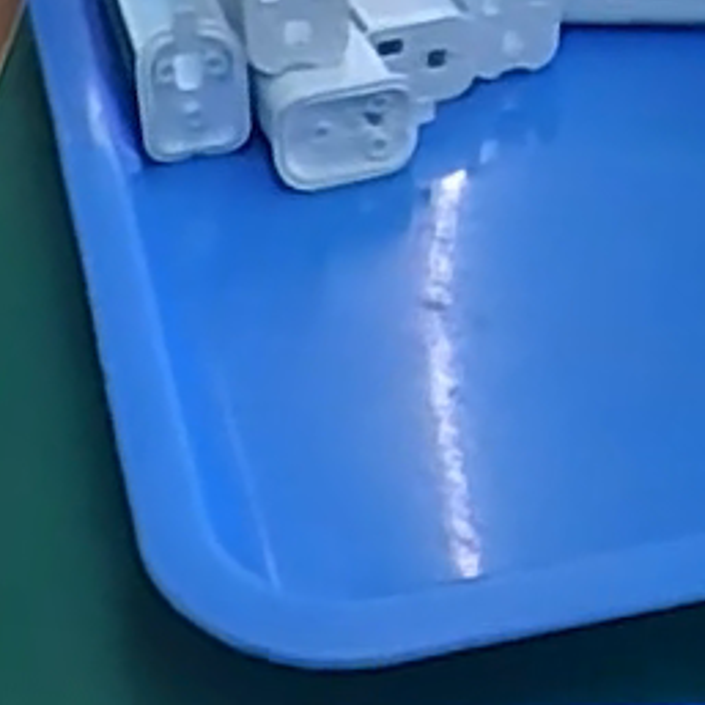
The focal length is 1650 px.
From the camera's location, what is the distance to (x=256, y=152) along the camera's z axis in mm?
433

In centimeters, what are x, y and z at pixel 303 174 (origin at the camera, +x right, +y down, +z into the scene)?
(-1.3, -4.6, 42.3)

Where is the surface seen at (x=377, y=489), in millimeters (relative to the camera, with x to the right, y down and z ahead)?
(5, 29, 349)

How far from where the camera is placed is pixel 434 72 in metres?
0.445

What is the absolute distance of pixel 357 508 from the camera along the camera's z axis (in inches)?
13.59

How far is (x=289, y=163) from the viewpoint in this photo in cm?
42.2

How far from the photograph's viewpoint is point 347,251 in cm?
41.5

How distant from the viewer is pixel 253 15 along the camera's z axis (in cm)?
40.4

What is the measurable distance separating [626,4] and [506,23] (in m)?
0.044

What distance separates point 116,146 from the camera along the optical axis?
422 mm

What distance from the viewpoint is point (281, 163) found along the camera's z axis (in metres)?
0.423

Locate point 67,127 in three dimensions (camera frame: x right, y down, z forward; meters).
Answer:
(-0.071, -0.056, 0.406)

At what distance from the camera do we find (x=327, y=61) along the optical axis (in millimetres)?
413
